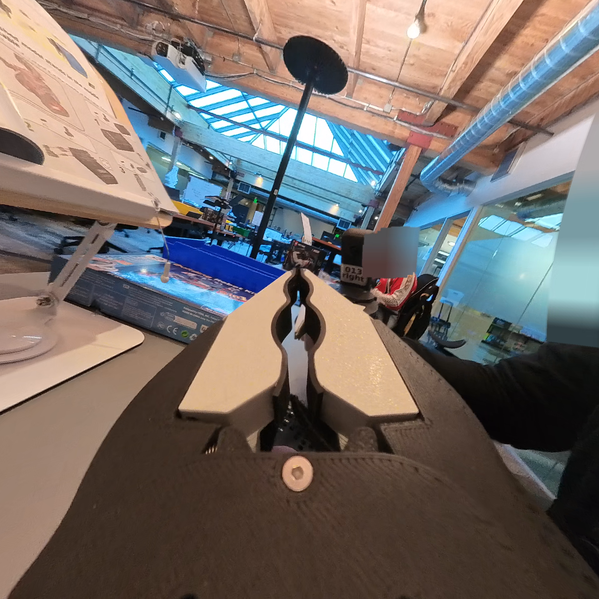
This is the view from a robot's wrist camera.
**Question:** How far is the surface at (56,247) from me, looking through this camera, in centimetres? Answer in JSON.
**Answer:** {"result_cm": 258.3}

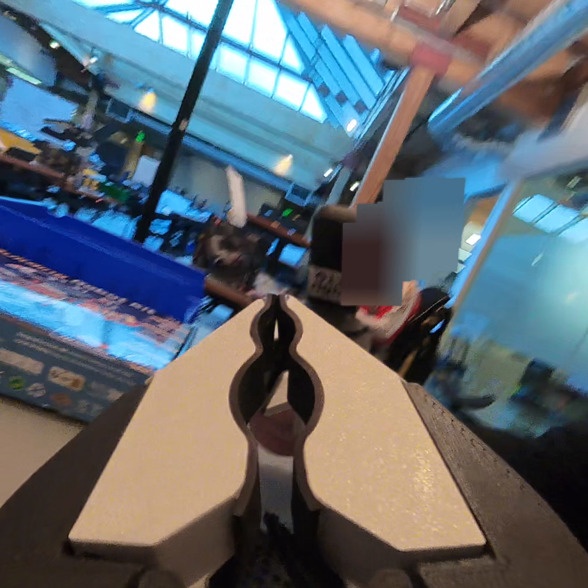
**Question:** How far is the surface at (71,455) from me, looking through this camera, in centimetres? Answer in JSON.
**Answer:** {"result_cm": 7.4}

